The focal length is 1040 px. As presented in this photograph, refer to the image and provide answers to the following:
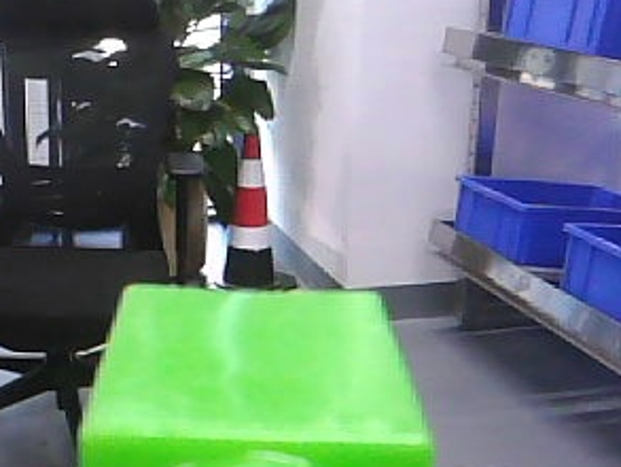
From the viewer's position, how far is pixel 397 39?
3093 mm

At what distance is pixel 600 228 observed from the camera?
2.755 m

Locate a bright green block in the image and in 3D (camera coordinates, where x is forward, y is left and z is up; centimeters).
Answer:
(255,423), at (8.9, 0.5, -1.6)

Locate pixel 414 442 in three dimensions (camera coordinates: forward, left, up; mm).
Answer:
(90, -9, -18)

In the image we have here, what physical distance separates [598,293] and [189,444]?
2.534 m

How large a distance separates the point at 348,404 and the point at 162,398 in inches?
0.65

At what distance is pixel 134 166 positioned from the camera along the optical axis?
8.416ft

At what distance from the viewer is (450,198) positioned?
3275 millimetres

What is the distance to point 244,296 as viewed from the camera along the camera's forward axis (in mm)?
116

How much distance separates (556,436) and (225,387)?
2693 millimetres

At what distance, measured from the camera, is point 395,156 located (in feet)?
10.502

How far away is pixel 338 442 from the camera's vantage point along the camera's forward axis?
88mm

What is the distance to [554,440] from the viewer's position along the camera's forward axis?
2.643 metres

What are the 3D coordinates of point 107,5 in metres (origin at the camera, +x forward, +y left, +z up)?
(2.522, 0.491, 0.553)
